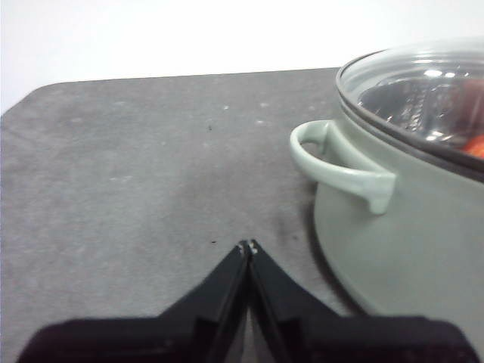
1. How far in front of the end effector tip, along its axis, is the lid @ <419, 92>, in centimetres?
20.0
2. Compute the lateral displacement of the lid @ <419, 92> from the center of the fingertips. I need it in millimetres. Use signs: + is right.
+147
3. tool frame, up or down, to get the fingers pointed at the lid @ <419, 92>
up
